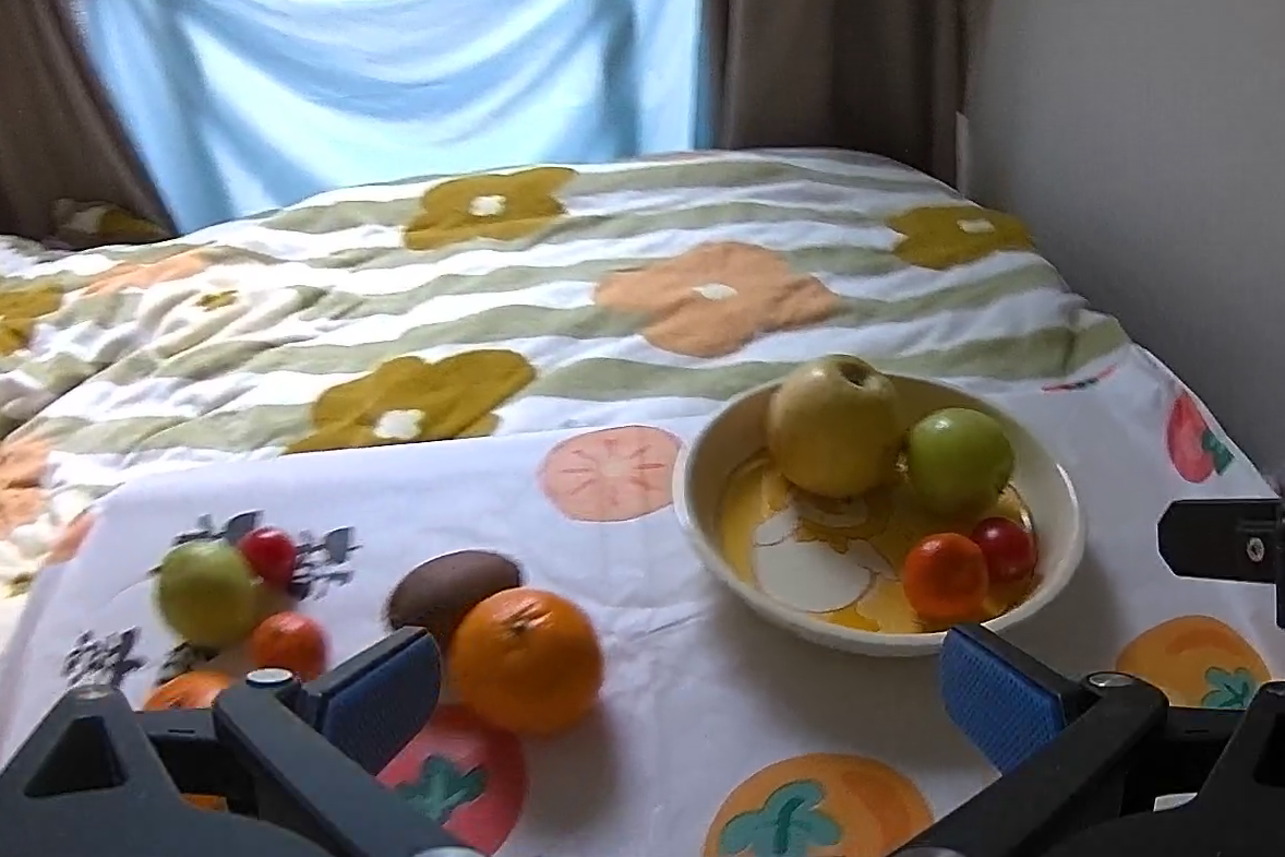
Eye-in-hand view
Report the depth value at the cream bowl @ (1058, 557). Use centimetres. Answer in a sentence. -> The estimated depth of the cream bowl @ (1058, 557) from the camera is 35.2 cm.
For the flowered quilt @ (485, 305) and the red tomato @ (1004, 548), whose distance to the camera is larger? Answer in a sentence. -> In this photo, of the flowered quilt @ (485, 305) and the red tomato @ (1004, 548), the more distant one is the flowered quilt.
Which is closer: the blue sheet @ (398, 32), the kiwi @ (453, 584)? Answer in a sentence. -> The blue sheet @ (398, 32) and the kiwi @ (453, 584) differ in depth, and the closer of them is the kiwi.
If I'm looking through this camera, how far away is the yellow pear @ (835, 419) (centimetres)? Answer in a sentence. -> The estimated depth of the yellow pear @ (835, 419) from the camera is 39.0 cm.
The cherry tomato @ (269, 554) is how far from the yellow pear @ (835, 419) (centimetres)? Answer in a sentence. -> The yellow pear @ (835, 419) and the cherry tomato @ (269, 554) are 29.1 cm apart.
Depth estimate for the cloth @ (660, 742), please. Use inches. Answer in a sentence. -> In camera coordinates, the cloth @ (660, 742) has a depth of 12.3 in.
